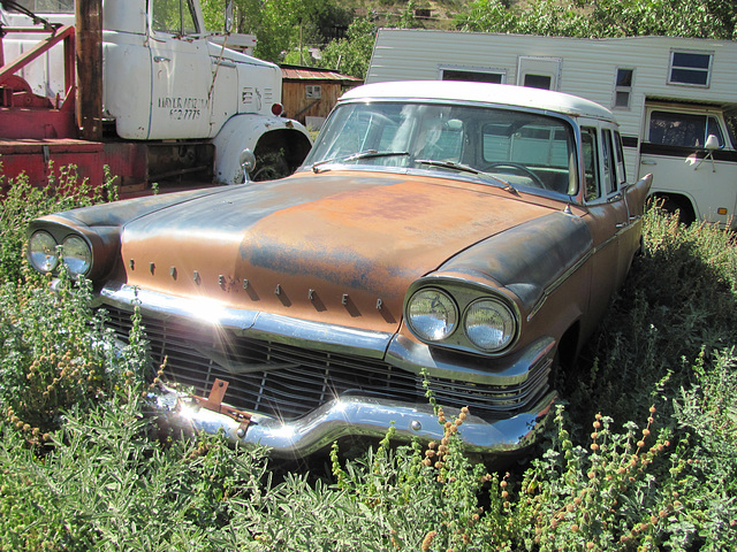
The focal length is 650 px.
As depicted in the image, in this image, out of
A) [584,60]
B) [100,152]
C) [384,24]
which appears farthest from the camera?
[384,24]

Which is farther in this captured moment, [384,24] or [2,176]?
[384,24]

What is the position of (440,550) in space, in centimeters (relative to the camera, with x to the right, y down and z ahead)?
(21, 82, 192)

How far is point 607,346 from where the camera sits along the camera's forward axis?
3715 millimetres

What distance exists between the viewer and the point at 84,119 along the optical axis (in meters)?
5.60

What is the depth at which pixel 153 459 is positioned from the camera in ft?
7.25

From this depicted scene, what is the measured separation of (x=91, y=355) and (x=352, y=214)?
1217 mm

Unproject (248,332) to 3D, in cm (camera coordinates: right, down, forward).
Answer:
(-45, 21, 241)

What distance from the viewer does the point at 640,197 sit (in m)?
5.05

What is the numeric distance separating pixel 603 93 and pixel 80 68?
6.94 meters

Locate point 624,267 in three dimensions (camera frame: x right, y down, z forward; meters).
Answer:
(1.74, -0.06, 4.39)

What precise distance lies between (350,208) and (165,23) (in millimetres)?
4544

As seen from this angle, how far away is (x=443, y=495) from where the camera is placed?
213 cm

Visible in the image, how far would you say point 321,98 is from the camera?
23.5m

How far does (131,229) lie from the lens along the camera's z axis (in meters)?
2.92

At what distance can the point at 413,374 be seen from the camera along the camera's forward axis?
7.72 feet

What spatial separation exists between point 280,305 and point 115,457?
2.53ft

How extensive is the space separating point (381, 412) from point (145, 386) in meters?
0.95

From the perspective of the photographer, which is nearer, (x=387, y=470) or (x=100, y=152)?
(x=387, y=470)

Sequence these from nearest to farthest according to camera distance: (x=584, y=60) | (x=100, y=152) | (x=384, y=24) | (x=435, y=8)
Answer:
(x=100, y=152), (x=584, y=60), (x=384, y=24), (x=435, y=8)

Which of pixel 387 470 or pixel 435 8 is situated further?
pixel 435 8

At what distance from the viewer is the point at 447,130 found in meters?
3.56

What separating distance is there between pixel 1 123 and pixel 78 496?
427 cm
